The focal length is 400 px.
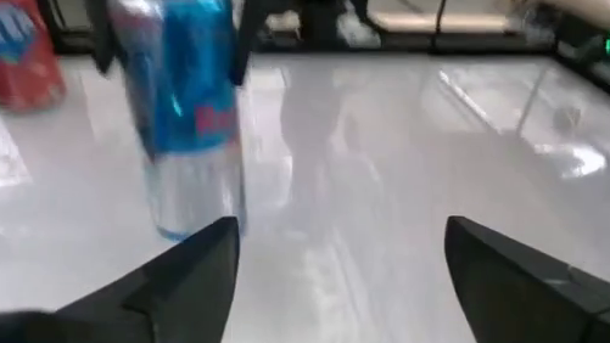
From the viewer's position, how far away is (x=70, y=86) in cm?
44.0

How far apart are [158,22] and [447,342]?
0.222 metres

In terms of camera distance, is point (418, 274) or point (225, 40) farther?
point (418, 274)

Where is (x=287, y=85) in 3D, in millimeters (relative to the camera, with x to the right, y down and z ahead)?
(-20, -101, 466)

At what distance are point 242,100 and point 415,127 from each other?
7.39 inches

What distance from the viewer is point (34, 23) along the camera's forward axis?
1.183 feet

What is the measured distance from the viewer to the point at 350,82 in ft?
1.586

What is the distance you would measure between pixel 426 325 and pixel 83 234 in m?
0.235

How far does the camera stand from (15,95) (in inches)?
14.74

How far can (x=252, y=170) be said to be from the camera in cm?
34.0

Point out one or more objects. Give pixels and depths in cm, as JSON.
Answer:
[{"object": "blue can", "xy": [184, 116], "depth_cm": 18.8}]

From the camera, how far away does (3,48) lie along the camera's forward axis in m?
0.348

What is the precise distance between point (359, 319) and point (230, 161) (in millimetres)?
120

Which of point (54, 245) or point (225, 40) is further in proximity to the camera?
point (54, 245)

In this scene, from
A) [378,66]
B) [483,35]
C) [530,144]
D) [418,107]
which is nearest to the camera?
[530,144]

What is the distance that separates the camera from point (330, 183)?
331mm

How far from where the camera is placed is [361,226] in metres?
0.293

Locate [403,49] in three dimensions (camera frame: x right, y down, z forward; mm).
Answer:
(141, -175, 562)
